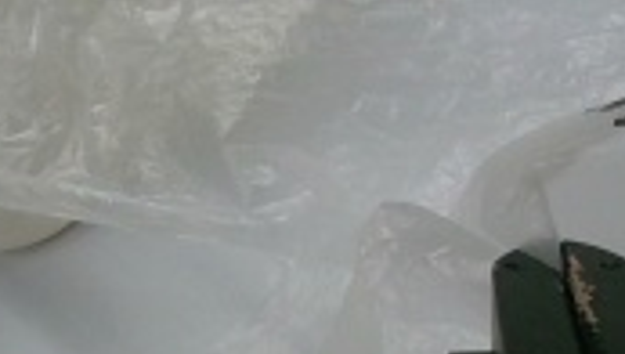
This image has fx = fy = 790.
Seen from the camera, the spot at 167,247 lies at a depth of 26.8 centimeters.
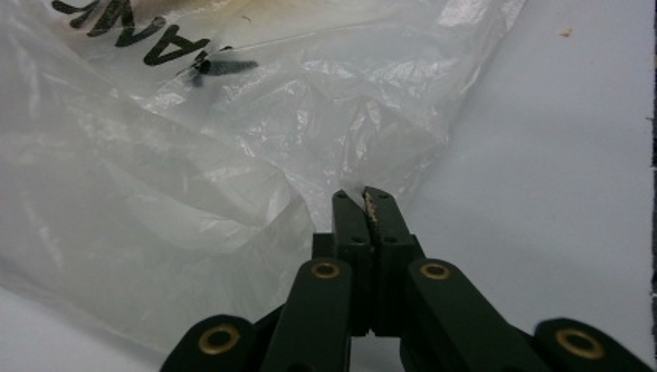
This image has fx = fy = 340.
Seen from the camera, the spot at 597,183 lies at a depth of 12.4 centimeters.
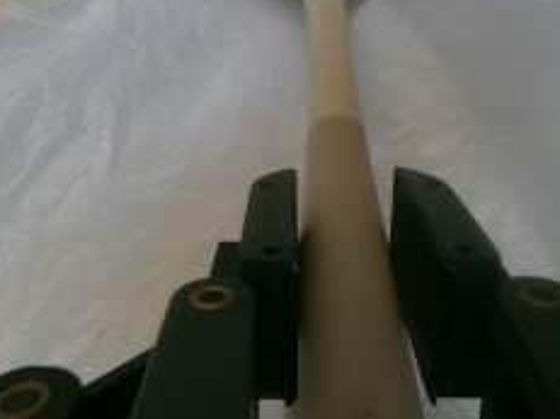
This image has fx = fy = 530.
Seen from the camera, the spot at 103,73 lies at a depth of 21.7 centimeters.
